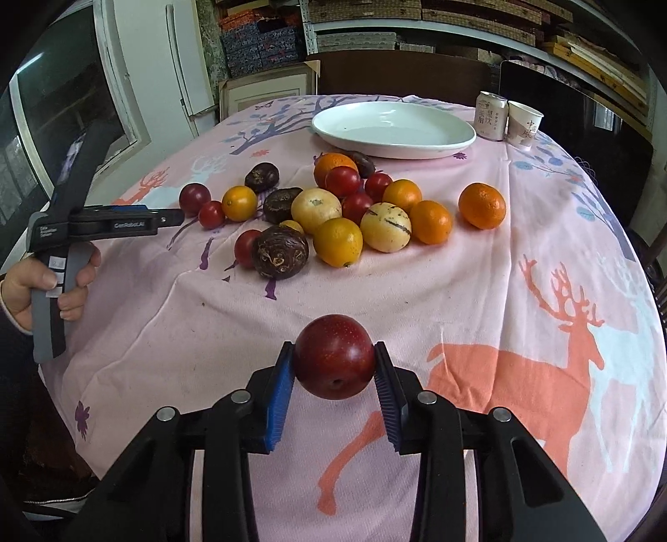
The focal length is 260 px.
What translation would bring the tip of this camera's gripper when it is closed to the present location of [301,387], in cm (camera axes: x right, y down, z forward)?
(-2.1, 2.4, 1.2)

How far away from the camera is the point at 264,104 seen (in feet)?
1.978

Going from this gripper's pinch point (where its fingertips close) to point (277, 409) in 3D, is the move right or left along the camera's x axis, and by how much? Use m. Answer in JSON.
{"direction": "left", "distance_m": 0.020}

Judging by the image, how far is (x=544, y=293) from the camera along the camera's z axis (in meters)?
0.158

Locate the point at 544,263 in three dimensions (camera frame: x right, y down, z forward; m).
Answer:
(0.189, -0.019, 0.174)

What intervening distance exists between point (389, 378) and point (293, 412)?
7.3 centimetres

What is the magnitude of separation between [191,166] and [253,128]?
0.563 ft

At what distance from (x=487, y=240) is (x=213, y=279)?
0.241m

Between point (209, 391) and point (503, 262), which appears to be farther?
point (503, 262)

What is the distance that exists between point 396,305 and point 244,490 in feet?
0.479

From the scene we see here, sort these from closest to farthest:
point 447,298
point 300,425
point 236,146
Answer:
point 300,425 < point 447,298 < point 236,146

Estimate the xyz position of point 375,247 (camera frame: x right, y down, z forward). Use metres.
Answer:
(0.031, -0.029, 0.195)

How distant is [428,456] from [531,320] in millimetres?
156

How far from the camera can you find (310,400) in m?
0.137

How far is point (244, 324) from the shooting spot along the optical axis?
0.169 metres

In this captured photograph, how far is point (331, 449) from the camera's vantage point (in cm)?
11.7

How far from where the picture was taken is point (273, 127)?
0.435 metres

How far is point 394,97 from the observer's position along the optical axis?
502 mm

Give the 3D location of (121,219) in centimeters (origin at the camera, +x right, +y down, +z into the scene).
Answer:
(-17.1, -5.3, 14.9)

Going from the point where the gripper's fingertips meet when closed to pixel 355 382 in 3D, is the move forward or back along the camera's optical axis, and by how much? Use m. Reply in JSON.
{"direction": "back", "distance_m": 0.027}

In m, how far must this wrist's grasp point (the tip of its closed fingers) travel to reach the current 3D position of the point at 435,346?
0.064

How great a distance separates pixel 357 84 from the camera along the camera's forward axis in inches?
37.70

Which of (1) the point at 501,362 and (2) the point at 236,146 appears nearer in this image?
(1) the point at 501,362

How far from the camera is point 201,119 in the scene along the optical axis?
1.156m

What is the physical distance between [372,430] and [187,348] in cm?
13.8

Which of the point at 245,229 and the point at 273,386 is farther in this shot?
the point at 245,229

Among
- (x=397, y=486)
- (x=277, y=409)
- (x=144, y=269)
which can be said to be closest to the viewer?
(x=277, y=409)
